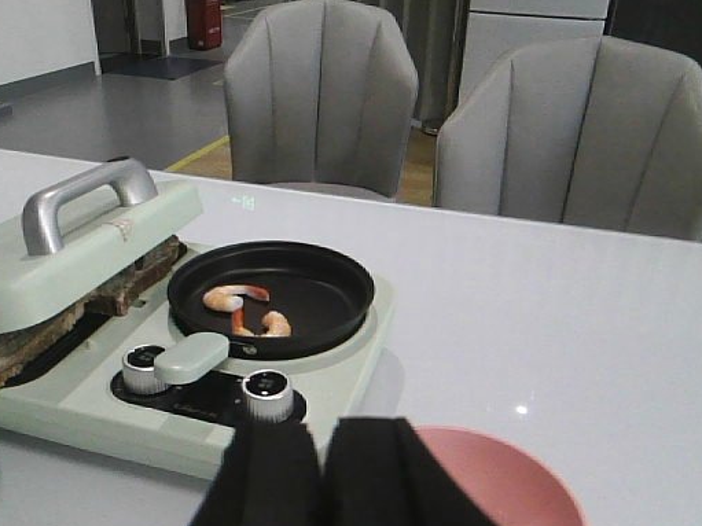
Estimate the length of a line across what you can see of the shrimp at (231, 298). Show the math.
Actual size: about 5.4 cm
Endpoints: (202, 298), (268, 298)
Size in the image = 268 - 202 = 66 px
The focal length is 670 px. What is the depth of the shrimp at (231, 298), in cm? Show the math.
Depth = focal length * actual size / size in the image = 670 * 5.4 / 66 = 54.8 cm
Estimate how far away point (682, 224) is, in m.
1.121
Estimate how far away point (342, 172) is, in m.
1.794
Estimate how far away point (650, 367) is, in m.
0.581
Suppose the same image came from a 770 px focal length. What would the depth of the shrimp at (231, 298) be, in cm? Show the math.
Depth = focal length * actual size / size in the image = 770 * 5.4 / 66 = 63.0 cm
